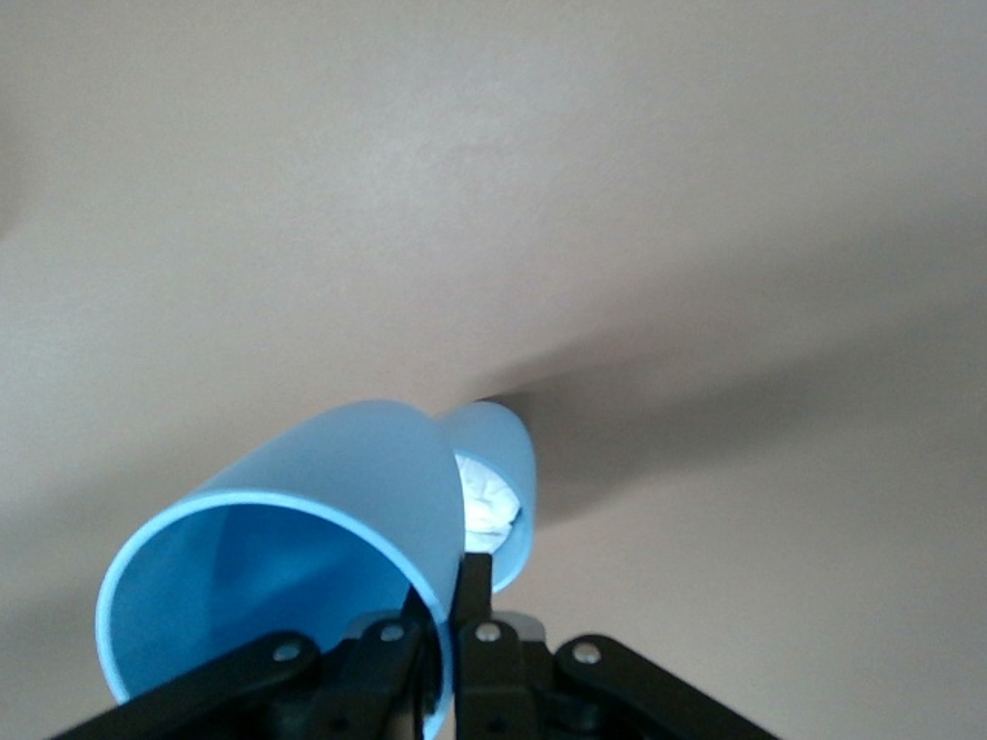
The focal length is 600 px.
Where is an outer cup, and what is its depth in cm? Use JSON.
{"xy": [313, 532], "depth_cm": 21.3}
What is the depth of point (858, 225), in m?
0.305
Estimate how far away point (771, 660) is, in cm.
37.8
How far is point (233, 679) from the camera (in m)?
0.103
